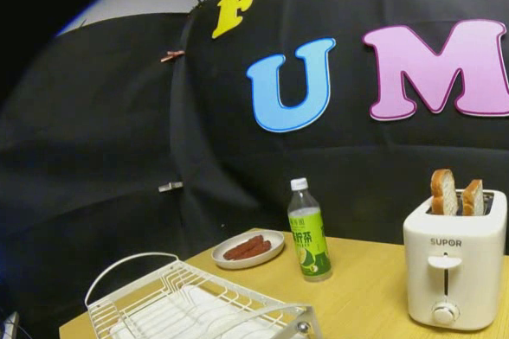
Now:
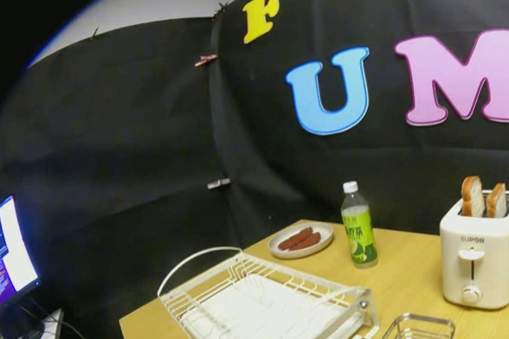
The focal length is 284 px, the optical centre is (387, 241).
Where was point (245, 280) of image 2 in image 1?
[180, 292]
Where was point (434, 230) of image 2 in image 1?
[398, 237]
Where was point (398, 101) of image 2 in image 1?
[363, 94]
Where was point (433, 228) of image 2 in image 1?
[397, 235]
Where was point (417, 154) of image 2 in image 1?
[382, 153]
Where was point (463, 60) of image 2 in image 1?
[436, 50]
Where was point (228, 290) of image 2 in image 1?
[160, 302]
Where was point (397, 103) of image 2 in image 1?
[362, 96]
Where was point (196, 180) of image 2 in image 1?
[148, 181]
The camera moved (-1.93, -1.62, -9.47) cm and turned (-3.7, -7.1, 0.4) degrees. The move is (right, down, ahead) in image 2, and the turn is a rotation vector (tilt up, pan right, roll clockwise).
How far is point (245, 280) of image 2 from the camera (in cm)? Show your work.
Match in image 1: (180, 292)
Lens distortion: too large to triangulate
Depth ≈ 60.2 cm
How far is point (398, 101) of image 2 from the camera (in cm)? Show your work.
Match in image 1: (363, 94)
Lens distortion: too large to triangulate
Depth ≈ 65.1 cm
